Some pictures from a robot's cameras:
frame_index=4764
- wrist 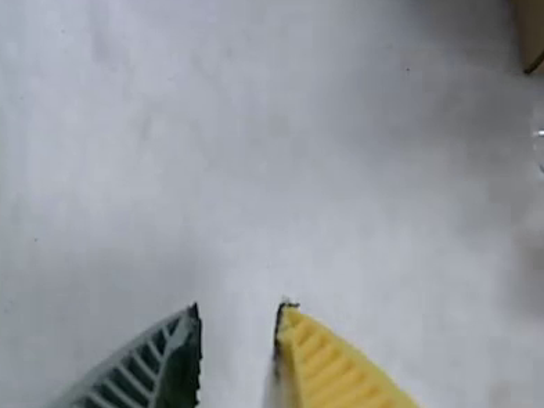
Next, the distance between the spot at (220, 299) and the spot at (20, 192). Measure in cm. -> 6.3 cm
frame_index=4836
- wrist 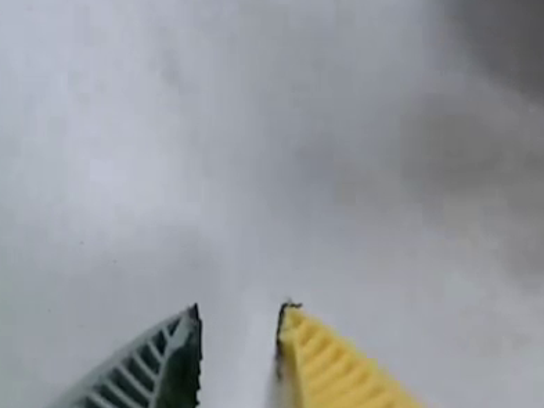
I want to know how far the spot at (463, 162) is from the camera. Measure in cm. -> 16.8 cm
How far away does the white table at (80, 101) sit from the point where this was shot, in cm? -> 18.1 cm
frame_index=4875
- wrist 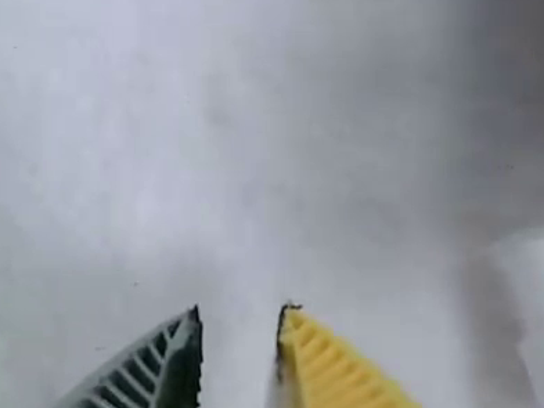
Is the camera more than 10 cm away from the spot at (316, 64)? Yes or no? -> Yes
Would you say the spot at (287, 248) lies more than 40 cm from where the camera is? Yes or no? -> No
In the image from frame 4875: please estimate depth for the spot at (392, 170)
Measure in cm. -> 17.7 cm
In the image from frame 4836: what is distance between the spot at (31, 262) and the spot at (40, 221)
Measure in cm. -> 1.2 cm
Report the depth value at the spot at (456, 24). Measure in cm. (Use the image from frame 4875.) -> 18.9 cm
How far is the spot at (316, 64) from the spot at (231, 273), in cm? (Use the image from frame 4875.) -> 6.8 cm
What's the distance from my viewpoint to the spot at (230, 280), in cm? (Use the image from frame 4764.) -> 16.0 cm
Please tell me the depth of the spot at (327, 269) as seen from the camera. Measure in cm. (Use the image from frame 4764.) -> 15.9 cm
